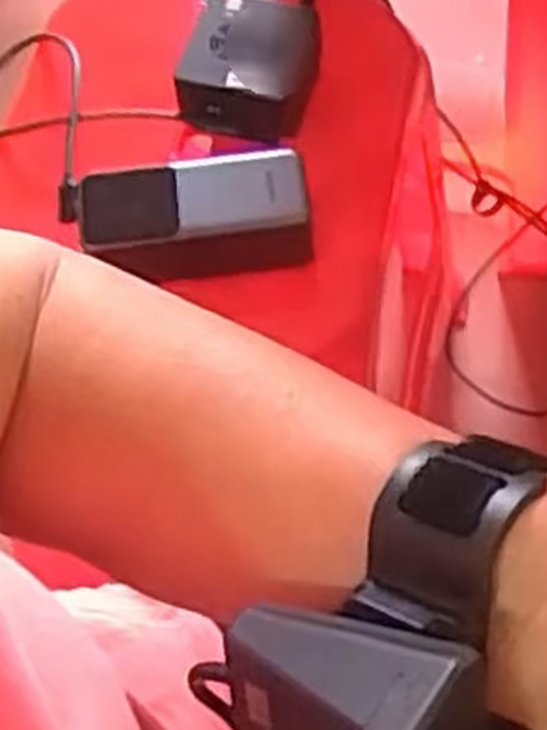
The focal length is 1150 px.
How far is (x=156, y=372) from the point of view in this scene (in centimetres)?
33.9

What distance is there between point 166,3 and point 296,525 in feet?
1.745

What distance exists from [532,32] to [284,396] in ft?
2.280

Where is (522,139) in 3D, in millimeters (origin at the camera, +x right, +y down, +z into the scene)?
(226, -205, 1023)

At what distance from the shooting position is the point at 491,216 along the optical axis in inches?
43.13

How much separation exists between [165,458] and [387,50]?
1.727 ft

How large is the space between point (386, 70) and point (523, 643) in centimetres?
57.4

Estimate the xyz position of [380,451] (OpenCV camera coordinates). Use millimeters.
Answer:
(29, 23, 309)

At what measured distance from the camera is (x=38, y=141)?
73.0cm

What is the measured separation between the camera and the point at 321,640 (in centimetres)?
28.3

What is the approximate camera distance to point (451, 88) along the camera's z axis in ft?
4.481

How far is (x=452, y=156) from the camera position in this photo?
105.3 cm

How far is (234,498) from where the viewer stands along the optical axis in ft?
1.055

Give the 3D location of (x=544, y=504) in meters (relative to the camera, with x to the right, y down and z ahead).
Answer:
(0.067, 0.034, 0.285)

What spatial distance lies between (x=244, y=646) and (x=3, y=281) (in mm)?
133

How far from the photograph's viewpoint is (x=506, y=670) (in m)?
0.284

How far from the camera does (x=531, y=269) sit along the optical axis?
45.80 inches
